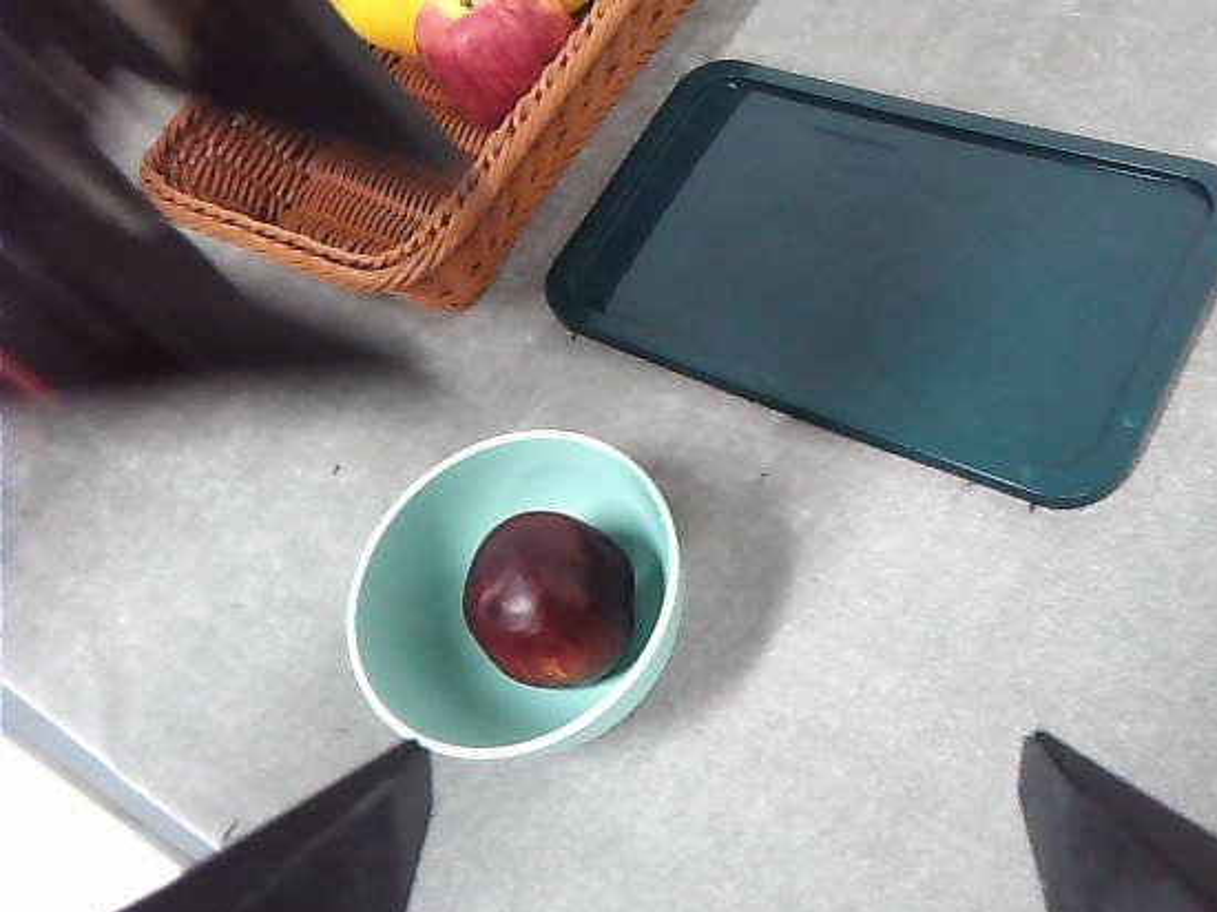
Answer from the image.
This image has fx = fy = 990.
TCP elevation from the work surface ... 23 centimetres
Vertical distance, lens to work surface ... 35 centimetres
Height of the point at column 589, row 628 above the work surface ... 4 centimetres
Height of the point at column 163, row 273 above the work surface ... 20 centimetres
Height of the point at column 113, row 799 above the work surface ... 0 centimetres
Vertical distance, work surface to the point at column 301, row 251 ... 6 centimetres
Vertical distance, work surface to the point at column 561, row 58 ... 6 centimetres
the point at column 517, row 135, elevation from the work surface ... 6 centimetres
